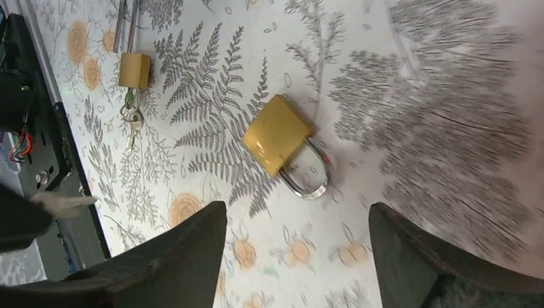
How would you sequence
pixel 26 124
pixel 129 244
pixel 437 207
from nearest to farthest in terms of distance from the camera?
pixel 437 207, pixel 129 244, pixel 26 124

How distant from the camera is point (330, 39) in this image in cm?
19.2

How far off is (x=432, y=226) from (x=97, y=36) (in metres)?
0.318

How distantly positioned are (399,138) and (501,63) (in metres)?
0.053

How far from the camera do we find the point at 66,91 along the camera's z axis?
0.370 metres

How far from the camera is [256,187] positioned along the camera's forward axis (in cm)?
22.6

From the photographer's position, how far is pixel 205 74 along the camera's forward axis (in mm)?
251

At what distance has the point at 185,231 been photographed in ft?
0.362

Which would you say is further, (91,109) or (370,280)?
(91,109)

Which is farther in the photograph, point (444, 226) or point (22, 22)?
point (22, 22)

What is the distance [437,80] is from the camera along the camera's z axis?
0.160 meters

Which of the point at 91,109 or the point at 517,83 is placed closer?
the point at 517,83

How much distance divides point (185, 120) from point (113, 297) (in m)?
0.211

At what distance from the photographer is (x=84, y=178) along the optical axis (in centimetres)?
36.1

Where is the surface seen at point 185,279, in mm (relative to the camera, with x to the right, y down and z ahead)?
(-24, 34, 99)

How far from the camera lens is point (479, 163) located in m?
0.150

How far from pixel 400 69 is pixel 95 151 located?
0.932 ft

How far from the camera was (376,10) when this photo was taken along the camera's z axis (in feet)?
0.580

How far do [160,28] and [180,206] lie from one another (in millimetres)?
134

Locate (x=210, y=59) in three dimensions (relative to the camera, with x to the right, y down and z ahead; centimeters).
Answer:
(-4.1, -6.4, 24.8)

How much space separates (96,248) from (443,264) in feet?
1.117

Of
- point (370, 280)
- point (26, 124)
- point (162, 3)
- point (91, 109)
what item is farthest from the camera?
point (26, 124)

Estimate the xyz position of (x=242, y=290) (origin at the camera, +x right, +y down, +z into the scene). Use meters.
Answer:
(-0.019, 0.090, 0.236)
